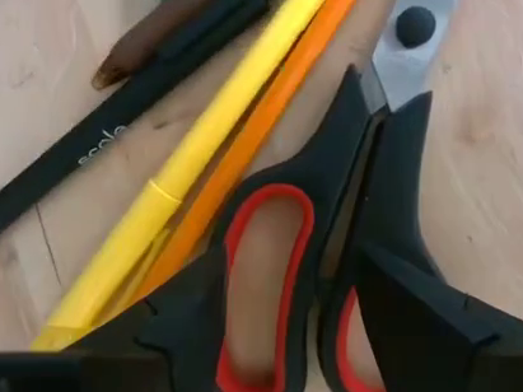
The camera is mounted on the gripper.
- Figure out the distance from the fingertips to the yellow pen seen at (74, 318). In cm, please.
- 6.8 centimetres
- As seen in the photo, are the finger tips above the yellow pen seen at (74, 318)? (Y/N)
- Y
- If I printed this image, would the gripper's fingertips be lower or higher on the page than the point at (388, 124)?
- lower
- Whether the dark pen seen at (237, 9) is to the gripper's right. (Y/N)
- N
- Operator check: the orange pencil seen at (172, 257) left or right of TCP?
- left
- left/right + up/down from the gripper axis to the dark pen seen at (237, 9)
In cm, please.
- 1.7 centimetres left; 6.5 centimetres up
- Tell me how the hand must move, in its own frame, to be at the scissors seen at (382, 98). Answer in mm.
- 21 millimetres right; 42 millimetres up; 15 millimetres forward
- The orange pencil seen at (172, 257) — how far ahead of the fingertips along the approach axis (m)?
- 0.011 metres
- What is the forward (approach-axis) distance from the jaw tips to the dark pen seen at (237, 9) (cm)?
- 2.7 centimetres
